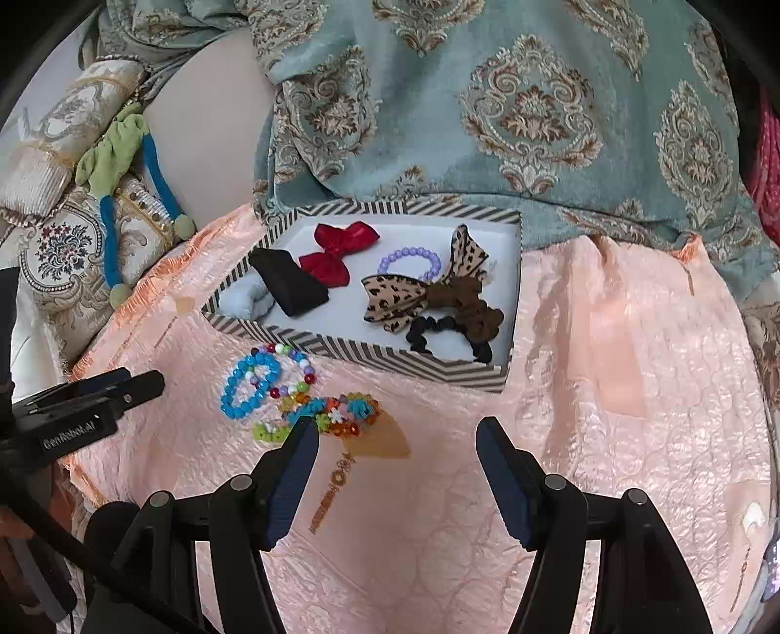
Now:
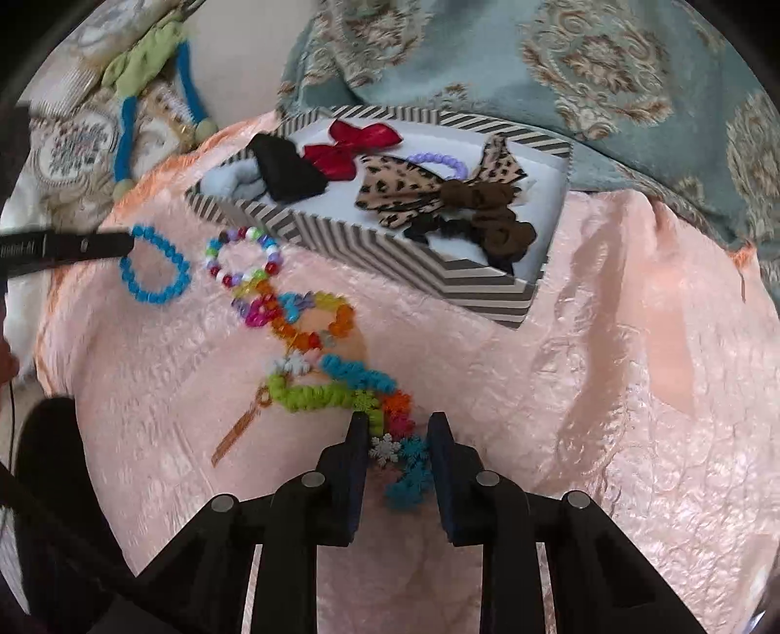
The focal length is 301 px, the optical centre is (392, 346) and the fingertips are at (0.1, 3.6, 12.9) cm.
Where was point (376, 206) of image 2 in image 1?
[380, 318]
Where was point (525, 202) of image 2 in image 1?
[490, 281]
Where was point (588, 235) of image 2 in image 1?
[544, 296]
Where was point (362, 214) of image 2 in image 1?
[371, 326]
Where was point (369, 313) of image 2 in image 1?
[396, 405]
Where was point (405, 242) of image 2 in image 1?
[414, 353]
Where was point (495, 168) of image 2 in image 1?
[463, 258]
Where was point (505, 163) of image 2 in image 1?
[469, 250]
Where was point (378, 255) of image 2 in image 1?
[394, 361]
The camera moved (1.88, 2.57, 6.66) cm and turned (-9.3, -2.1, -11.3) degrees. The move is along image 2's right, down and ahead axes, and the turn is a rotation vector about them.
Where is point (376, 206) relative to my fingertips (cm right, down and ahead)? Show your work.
Match in image 1: (380, 318)
Lens distortion: too large to triangulate
Depth by eye ≈ 18.0 cm
Right of the camera ≈ -1.1 cm
Down from the camera ≈ -9.1 cm
From the fingertips = (right, down, depth) - fingertips = (-1.1, -9.1, 18.0) - (0.1, 3.6, 12.9) = (-1.2, -12.7, 5.1) cm
Between the fingers? no
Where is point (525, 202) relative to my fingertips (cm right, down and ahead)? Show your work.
Match in image 1: (490, 281)
Lens distortion: too large to triangulate
Depth by eye ≈ 20.5 cm
Right of the camera ≈ 10.7 cm
Down from the camera ≈ -11.6 cm
From the fingertips = (right, down, depth) - fingertips = (10.7, -11.6, 20.5) - (0.1, 3.6, 12.9) = (10.6, -15.2, 7.6) cm
Between the fingers? no
